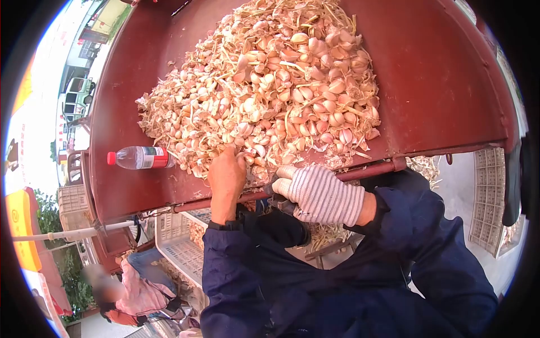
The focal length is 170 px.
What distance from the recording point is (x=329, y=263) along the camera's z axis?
2.285ft

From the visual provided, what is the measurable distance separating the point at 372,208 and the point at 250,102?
0.283 meters

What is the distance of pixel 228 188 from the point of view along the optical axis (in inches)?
11.61

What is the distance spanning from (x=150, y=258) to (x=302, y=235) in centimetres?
104.6

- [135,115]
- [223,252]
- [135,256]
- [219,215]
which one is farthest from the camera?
[135,256]

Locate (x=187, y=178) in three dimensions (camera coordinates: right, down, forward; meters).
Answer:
(-0.241, 0.008, 0.472)

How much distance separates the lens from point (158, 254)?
95.9 cm

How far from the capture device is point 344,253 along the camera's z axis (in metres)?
0.668

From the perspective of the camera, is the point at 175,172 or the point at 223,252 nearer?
the point at 223,252

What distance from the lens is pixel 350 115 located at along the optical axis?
0.887 feet

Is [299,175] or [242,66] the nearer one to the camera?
[299,175]

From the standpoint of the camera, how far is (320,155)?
0.318m

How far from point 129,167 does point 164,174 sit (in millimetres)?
131

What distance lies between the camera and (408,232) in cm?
17.8

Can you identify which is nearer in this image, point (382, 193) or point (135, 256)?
point (382, 193)

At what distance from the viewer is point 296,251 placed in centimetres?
76.5

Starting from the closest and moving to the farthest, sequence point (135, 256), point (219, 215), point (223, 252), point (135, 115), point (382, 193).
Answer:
point (382, 193) → point (223, 252) → point (219, 215) → point (135, 115) → point (135, 256)

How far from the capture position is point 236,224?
0.292 meters

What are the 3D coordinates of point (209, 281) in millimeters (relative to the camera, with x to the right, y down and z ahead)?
(-104, 184, 249)

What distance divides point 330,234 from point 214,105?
0.663m

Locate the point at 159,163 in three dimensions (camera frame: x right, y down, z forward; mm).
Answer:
(-317, -36, 427)

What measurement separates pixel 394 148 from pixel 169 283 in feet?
4.805

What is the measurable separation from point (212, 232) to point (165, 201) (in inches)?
12.77
